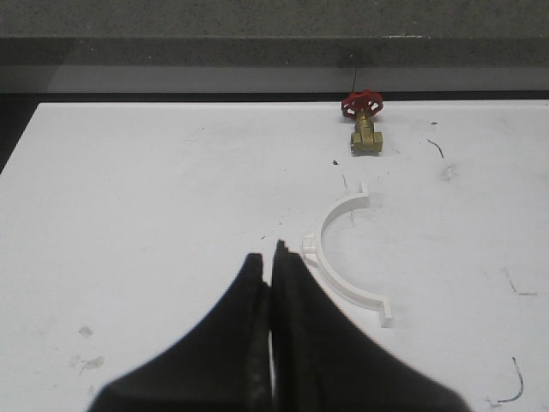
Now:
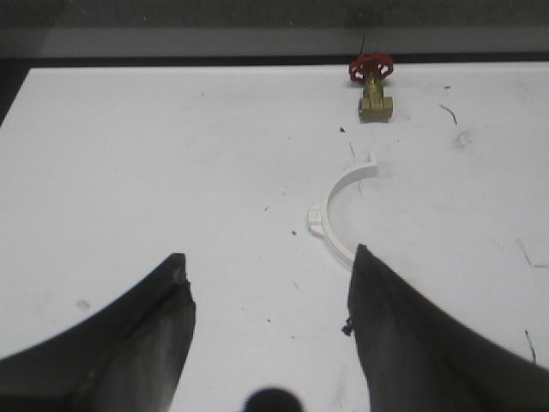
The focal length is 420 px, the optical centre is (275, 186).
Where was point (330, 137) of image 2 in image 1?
[324, 169]
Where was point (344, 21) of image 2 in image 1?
[336, 62]
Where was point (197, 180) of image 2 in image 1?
[197, 210]
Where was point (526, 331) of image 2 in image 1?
[513, 358]
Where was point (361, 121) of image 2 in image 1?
[353, 154]
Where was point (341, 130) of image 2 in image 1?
[334, 162]
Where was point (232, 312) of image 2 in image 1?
hidden
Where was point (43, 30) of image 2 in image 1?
[52, 67]
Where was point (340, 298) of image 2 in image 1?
hidden
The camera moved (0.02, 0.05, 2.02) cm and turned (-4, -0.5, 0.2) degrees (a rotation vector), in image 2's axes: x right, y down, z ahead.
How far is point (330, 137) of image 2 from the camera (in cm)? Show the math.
Same point in image 1: (324, 169)
Lens distortion: small
With the camera's turn undone = (324, 169) rotated by (4, 0.5, -0.2) degrees = (328, 139)
Disparity in x = 328 − 330 = -2 px, too small to triangulate
Depth by eye ≈ 46.3 cm
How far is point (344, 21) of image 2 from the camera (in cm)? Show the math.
Same point in image 1: (336, 62)
Lens distortion: small
With the camera's turn undone = (336, 62) rotated by (4, 0.5, -0.2) degrees = (341, 29)
Disparity in y = 29 − 21 = 8 px, too small to triangulate
Depth by eye ≈ 48.6 cm
